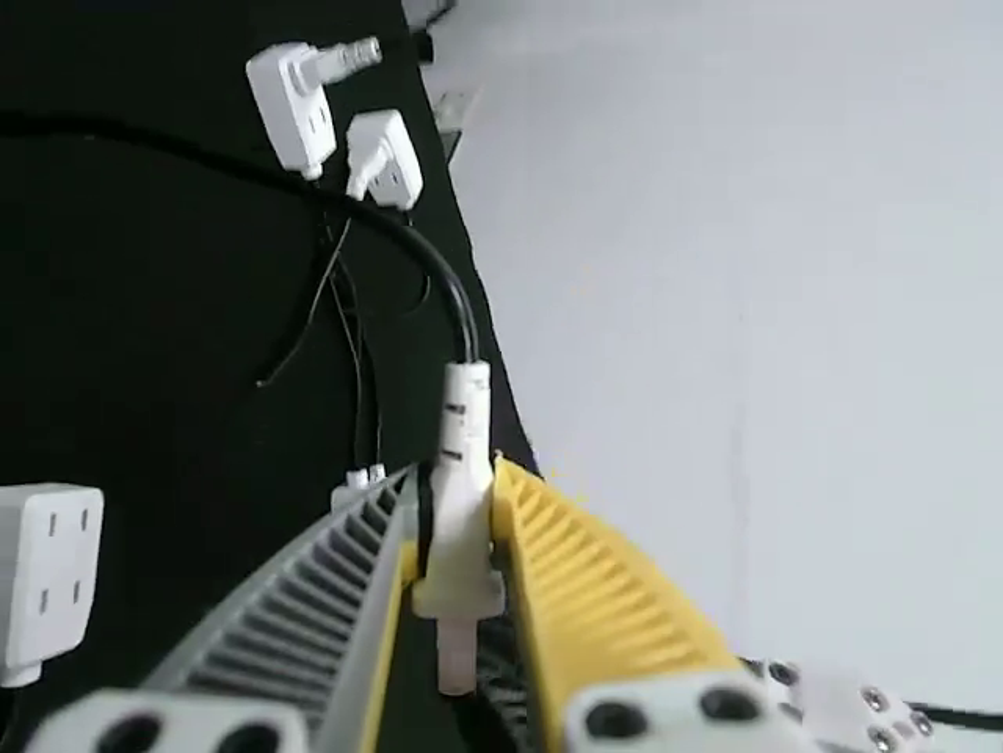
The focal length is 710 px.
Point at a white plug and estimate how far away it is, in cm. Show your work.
Location: (50, 521)
Opposite edges: (51, 483), (51, 658)
Apparent size = 658 − 483 = 175 px
Actual size ≈ 5.0 cm
Depth = focal length × actual size ÷ apparent size = 710 × 5.0 ÷ 175 = 20.3 cm
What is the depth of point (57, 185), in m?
0.234
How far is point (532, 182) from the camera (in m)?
1.039
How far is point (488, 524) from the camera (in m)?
0.118
